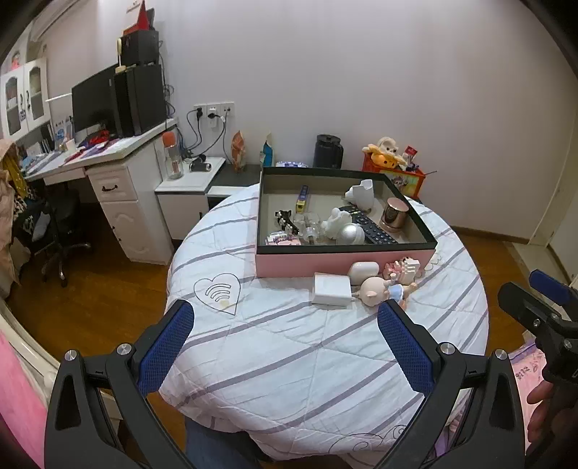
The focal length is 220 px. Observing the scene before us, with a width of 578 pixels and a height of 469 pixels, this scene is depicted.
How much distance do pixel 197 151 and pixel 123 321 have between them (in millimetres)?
1088

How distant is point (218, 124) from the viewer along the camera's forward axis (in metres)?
1.123

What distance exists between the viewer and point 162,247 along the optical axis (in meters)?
1.149

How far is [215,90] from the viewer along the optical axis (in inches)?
39.33

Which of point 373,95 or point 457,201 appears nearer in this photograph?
point 373,95

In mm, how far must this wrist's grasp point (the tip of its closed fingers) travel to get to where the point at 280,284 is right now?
170

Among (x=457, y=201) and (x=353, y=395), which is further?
(x=457, y=201)

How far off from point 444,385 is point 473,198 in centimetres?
197.8

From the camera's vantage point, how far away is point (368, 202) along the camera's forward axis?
1.359ft

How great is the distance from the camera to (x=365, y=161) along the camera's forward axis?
1.168 metres

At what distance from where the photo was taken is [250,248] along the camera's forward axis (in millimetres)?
346

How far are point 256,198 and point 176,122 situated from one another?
1.055 m

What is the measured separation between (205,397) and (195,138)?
133.3 cm

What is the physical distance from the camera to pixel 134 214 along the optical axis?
0.924 metres

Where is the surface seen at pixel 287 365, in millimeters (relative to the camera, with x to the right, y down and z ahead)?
(5, 140, 213)

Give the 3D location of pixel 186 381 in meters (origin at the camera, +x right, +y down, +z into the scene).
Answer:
(-0.113, 0.169, 0.202)

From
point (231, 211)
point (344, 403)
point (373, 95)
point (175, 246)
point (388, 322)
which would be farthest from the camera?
point (175, 246)

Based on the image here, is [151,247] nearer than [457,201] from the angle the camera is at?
Yes

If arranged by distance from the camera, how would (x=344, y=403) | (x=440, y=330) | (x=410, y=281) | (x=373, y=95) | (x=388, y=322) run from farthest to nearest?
(x=373, y=95)
(x=410, y=281)
(x=440, y=330)
(x=344, y=403)
(x=388, y=322)

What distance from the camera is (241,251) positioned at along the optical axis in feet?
1.108

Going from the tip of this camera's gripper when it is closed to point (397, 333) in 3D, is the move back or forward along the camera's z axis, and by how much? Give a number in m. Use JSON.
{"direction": "back", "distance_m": 0.047}

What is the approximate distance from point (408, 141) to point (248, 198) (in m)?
1.177

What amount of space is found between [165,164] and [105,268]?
2.730 feet

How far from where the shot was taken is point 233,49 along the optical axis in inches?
32.91

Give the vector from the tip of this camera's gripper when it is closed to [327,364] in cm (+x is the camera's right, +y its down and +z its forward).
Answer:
(4.9, 10.6, 8.5)

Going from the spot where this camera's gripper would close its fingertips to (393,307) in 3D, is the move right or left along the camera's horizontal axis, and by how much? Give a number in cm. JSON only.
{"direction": "right", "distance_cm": 5.3}

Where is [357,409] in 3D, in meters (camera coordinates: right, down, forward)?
(0.078, 0.181, 0.173)
